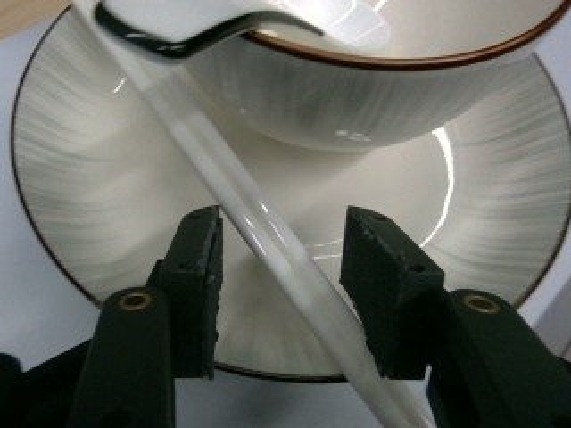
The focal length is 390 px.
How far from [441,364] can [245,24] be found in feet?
0.225

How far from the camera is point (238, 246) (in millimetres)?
128

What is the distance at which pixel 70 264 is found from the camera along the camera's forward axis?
0.100 metres

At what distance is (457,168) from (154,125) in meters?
0.115

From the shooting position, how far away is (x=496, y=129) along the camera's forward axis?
149mm

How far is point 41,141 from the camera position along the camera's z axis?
11.7 centimetres

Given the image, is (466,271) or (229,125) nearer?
(466,271)

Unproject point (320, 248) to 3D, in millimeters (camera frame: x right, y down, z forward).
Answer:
(12, 12, 137)

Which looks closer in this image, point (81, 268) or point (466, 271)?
point (81, 268)

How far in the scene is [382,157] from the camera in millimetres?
155

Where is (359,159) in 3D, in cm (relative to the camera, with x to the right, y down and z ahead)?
(2.8, -2.1, 15.4)

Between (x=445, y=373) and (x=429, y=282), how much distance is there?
0.051 ft

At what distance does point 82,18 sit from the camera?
5.35 inches

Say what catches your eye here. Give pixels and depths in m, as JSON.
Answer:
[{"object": "long white stick", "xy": [264, 241], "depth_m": 0.089}]

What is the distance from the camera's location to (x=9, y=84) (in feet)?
0.508

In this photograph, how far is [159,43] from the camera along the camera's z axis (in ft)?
0.171

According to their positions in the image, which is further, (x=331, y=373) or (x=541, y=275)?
(x=541, y=275)

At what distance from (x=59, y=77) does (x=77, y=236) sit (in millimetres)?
61
